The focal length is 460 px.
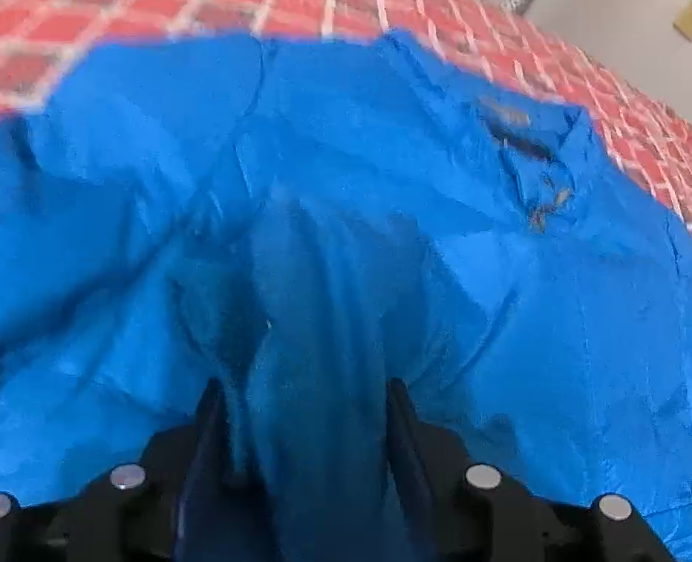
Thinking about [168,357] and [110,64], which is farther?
[110,64]

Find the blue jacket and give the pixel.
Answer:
(377, 211)

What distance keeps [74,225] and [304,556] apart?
113 mm

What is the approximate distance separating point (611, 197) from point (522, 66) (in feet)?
0.603

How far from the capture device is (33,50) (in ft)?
0.628

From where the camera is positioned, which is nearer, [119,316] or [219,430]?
[219,430]

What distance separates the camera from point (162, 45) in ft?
0.606

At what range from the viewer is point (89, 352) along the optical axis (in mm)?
114

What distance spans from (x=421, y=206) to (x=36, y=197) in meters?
0.154

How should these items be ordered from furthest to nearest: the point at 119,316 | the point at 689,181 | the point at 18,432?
the point at 689,181
the point at 119,316
the point at 18,432

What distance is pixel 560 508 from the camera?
75 millimetres

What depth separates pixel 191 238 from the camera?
144mm

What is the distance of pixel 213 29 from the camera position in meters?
0.249

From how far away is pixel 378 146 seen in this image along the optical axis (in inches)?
8.23

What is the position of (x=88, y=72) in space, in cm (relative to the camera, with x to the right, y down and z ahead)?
(-10.8, -9.0, 15.8)

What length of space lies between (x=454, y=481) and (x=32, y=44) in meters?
0.293

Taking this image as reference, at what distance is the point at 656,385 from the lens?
20.4cm

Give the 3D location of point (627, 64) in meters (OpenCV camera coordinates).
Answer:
(0.710, -0.531, 0.882)
